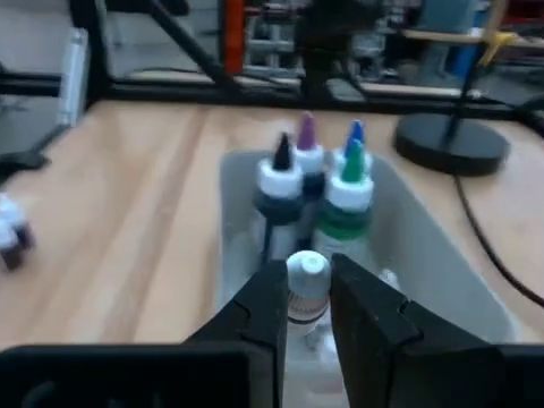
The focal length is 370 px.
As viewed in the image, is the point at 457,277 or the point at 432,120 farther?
the point at 432,120

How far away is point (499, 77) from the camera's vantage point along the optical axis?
3.445 m

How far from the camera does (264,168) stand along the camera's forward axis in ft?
0.790

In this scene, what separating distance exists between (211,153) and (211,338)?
42.4 cm

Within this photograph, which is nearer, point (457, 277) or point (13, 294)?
point (457, 277)

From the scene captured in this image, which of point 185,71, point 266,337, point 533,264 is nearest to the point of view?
point 266,337

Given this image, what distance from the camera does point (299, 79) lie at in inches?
24.15

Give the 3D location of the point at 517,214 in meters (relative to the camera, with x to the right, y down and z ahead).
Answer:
(0.265, 0.012, 0.394)

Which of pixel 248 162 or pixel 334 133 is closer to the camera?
pixel 248 162

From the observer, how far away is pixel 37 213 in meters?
0.347

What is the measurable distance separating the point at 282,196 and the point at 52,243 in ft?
0.695

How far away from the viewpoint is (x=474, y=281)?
0.636 ft

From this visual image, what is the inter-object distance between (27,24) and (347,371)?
13.076 feet

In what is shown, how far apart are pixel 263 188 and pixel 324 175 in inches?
1.92

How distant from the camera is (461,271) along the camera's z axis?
205mm

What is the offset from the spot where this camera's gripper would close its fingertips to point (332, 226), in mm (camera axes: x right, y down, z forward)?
(29, -5, 131)

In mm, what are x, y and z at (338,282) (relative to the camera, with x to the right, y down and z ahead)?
(16, 19, 87)

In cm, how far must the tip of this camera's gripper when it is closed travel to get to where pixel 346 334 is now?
2.9

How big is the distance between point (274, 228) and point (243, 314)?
0.599 ft

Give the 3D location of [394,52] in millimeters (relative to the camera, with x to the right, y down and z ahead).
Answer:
(706, -870, 2110)

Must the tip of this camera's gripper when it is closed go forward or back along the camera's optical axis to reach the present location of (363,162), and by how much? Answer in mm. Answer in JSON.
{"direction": "forward", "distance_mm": 122}

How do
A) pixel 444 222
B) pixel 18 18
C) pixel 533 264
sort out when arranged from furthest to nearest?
pixel 18 18 → pixel 444 222 → pixel 533 264

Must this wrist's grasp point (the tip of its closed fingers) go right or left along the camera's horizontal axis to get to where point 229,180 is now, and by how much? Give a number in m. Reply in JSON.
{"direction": "left", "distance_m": 0.044}

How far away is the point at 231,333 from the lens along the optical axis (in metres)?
0.062

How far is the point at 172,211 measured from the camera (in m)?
0.361

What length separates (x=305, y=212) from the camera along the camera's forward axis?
0.856ft

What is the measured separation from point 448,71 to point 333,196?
3.663 m
